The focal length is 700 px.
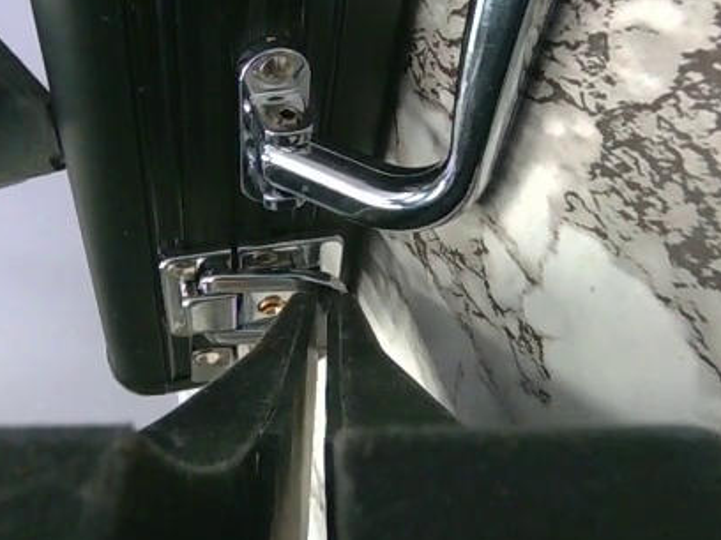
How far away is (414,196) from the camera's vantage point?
109 mm

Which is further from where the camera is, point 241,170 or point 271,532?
point 241,170

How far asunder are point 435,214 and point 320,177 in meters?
0.021

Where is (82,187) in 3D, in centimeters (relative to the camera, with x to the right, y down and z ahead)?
(-5.6, -1.6, 13.7)

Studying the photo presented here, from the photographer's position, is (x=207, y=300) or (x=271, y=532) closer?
(x=271, y=532)

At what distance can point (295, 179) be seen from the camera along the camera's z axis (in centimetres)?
11.8

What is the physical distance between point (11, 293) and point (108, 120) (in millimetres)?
573

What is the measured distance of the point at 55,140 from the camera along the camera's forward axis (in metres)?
0.145

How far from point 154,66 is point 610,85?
7.5cm

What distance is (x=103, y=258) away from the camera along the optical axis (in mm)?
150

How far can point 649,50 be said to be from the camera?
72 mm

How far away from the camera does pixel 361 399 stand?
8.8 centimetres

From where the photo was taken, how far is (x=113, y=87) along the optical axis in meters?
0.117

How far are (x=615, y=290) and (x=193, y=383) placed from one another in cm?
13.1

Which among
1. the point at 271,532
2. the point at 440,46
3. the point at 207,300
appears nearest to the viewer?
the point at 271,532

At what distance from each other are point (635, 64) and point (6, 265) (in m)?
0.634

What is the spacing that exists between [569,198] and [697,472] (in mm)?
60

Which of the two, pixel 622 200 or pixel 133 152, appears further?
pixel 133 152

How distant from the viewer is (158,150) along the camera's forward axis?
0.129 meters

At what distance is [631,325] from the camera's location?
82mm

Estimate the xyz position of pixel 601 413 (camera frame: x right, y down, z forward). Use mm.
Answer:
(31, 18, 91)

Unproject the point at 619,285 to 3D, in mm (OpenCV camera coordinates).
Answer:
(31, 2, 83)

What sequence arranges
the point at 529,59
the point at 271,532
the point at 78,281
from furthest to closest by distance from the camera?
the point at 78,281
the point at 529,59
the point at 271,532
